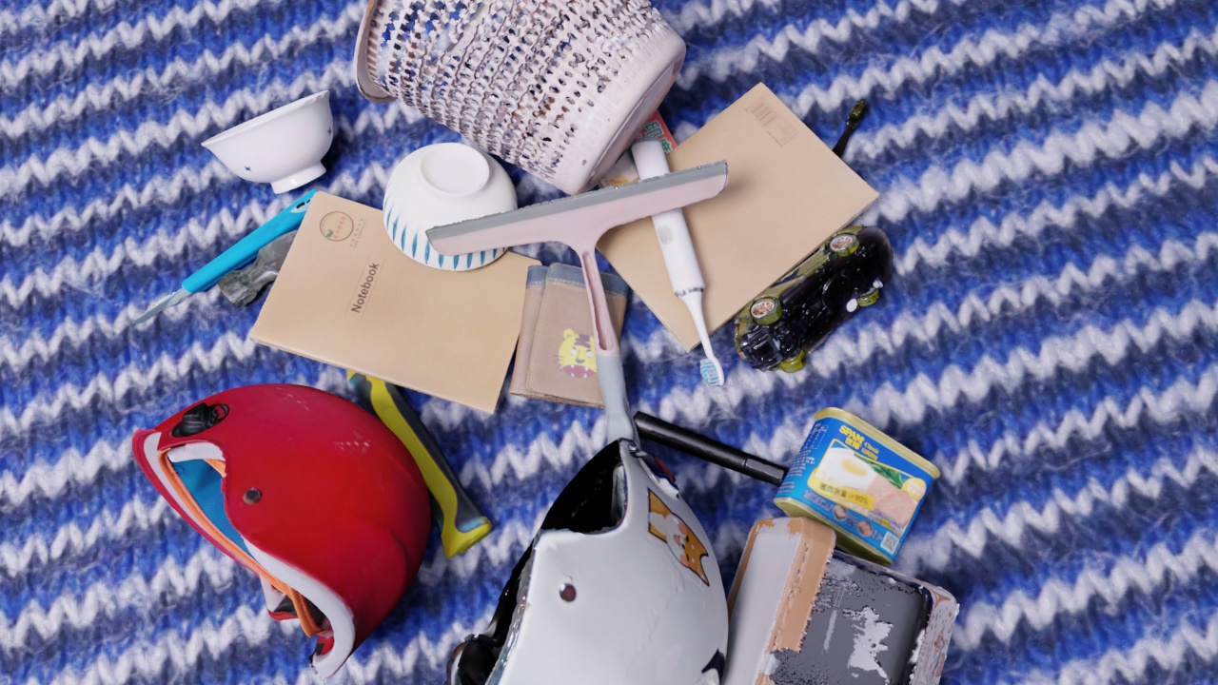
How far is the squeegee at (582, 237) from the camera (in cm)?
70.6
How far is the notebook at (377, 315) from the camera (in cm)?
74.3
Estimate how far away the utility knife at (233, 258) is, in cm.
78.0
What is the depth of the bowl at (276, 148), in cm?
77.9
